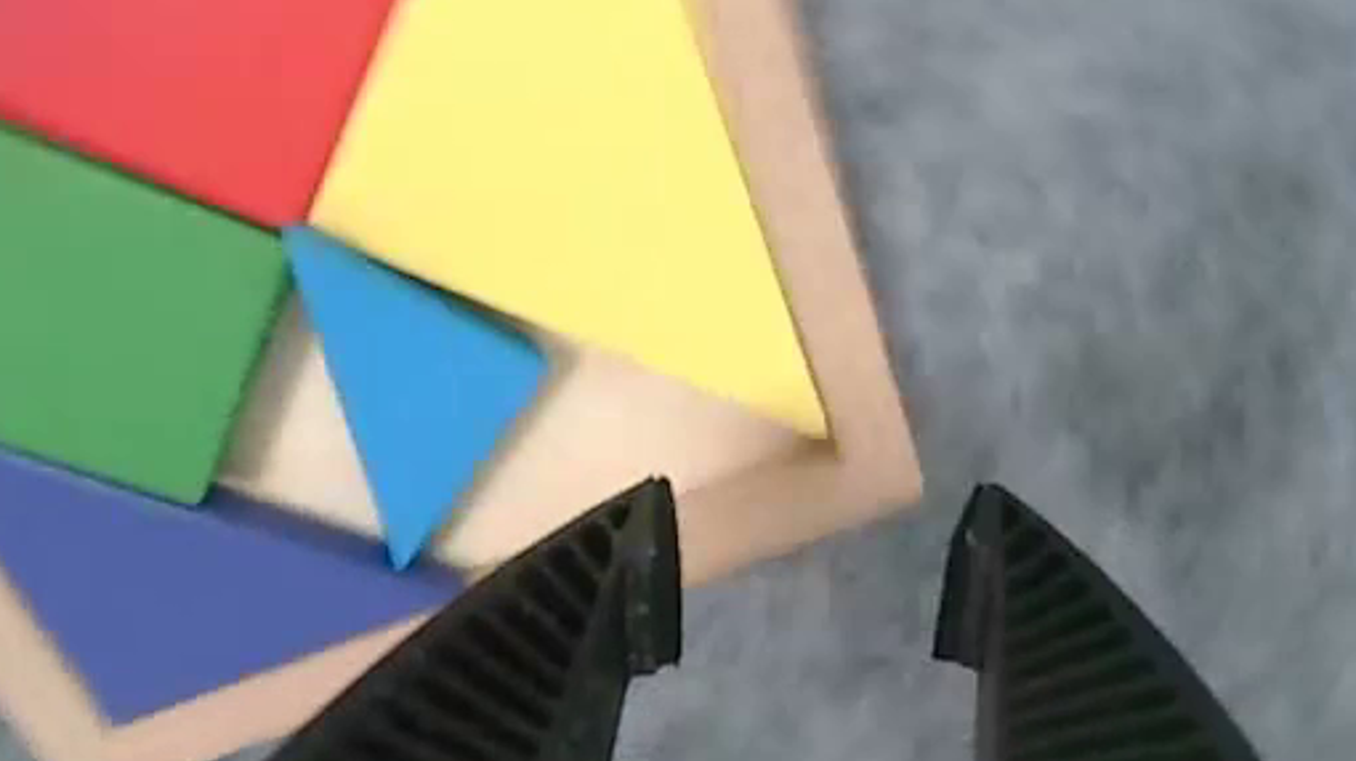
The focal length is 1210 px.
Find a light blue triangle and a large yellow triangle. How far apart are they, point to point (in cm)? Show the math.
Light blue triangle: at (434, 379), depth ~ 15.9 cm
Large yellow triangle: at (533, 158), depth ~ 15.3 cm
Offset across the image ~ 3.1 cm
Depth offset = 15.9 - 15.3 = 0.6 cm
Distance = sqrt(offset across the image**2 + depth offset**2) = sqrt(3.1**2 + 0.6**2) = 3.2 cm
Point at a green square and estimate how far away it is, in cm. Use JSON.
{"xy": [91, 312], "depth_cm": 14.7}
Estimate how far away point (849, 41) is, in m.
0.158
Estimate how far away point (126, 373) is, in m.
0.150
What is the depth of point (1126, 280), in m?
0.177
